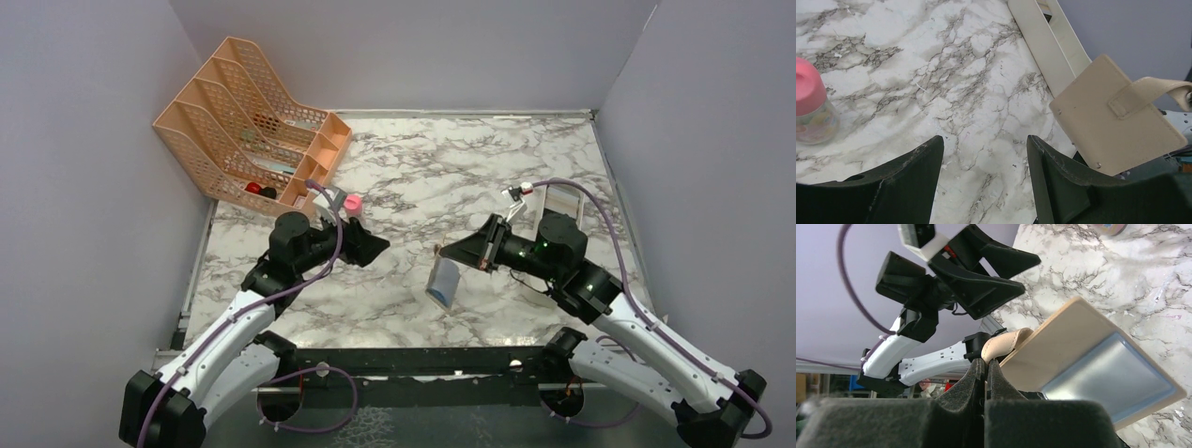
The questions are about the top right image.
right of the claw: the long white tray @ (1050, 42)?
Yes.
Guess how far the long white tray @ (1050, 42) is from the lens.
46.8 cm.
